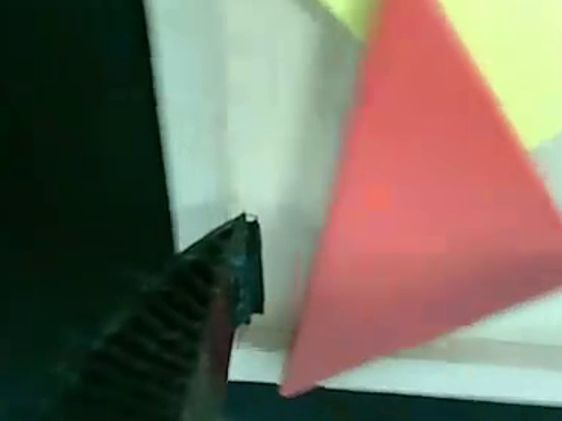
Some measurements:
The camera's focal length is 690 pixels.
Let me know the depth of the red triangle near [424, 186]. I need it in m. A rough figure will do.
0.13
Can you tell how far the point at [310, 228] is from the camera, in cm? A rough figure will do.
14
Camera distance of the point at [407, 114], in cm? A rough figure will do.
12
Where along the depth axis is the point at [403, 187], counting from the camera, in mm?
129
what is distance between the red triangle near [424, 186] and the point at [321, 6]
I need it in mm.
39
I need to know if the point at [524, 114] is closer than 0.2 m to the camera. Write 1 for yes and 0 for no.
1
